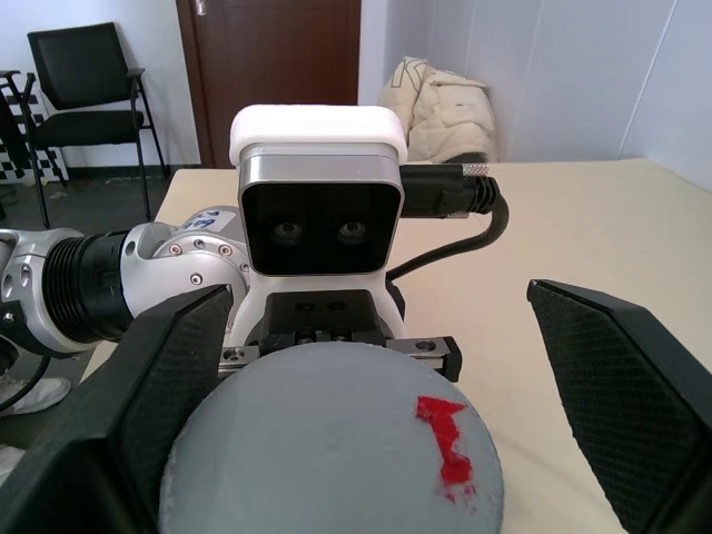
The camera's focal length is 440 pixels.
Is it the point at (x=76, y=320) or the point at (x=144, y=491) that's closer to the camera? The point at (x=144, y=491)
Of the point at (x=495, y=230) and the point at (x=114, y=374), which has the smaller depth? The point at (x=114, y=374)
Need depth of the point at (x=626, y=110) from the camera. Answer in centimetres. 80.8 cm
